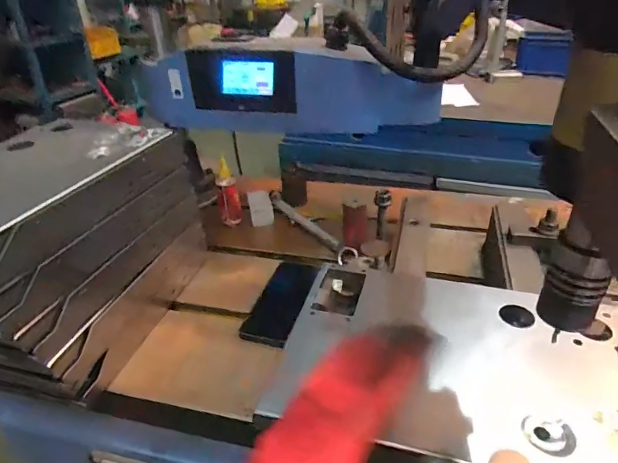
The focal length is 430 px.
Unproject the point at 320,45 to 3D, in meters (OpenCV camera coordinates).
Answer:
(0.021, -0.327, 0.750)

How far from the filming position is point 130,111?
2.581 metres

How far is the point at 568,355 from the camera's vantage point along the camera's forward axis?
364 millimetres

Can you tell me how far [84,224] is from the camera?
418mm

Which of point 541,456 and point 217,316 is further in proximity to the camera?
point 217,316

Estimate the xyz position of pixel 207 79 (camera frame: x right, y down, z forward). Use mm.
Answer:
(-185, -280, 788)

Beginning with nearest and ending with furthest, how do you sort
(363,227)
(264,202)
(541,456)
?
(541,456) → (363,227) → (264,202)

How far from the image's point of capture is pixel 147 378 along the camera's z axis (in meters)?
0.527

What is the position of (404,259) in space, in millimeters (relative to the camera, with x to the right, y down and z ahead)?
(130, 38, 575)

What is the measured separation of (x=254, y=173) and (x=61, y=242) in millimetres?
718

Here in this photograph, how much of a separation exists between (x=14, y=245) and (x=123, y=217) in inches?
4.79

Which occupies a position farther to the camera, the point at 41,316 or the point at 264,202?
the point at 264,202

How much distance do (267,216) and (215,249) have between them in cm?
15.0

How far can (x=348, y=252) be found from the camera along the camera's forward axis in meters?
0.685

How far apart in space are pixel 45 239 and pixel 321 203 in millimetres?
567

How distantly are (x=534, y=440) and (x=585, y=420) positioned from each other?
0.048 metres

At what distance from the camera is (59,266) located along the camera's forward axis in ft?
1.401

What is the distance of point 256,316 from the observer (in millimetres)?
584

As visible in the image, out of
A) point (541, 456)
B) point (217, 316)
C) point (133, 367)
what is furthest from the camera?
point (217, 316)

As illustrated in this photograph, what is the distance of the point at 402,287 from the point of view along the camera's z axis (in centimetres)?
42.5

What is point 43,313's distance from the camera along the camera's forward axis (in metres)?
0.422

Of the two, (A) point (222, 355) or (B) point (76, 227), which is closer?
(B) point (76, 227)

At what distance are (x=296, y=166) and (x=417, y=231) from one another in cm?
31.2
